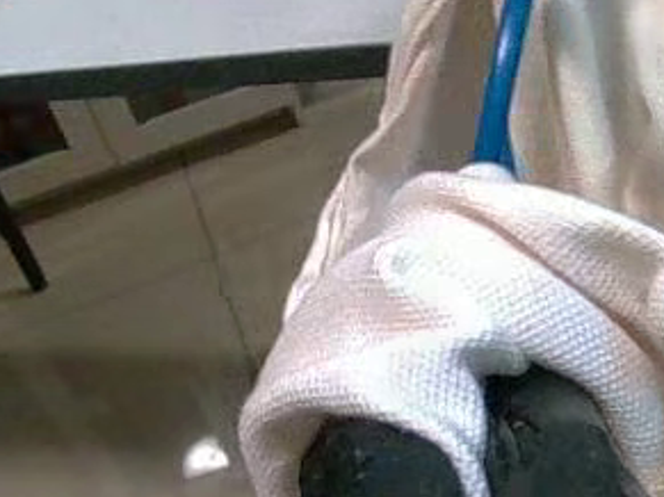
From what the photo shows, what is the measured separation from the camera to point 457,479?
0.218 ft

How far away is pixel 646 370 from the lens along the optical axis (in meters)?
0.09

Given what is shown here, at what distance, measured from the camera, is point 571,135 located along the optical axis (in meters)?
0.16

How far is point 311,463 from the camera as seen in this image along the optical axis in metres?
0.07

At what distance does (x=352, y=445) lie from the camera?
0.07m

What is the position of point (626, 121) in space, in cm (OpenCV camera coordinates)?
(5.3, -2.2, 16.5)

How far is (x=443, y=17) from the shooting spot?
0.556 feet

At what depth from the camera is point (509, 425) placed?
0.246 ft

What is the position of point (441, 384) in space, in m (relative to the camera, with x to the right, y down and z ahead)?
(0.009, 0.011, 0.073)

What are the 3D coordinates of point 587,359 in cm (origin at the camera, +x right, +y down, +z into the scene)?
(2.3, 1.0, 8.3)

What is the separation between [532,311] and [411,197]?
0.02 meters

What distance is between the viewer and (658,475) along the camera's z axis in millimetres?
87

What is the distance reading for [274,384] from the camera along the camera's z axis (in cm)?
8.1
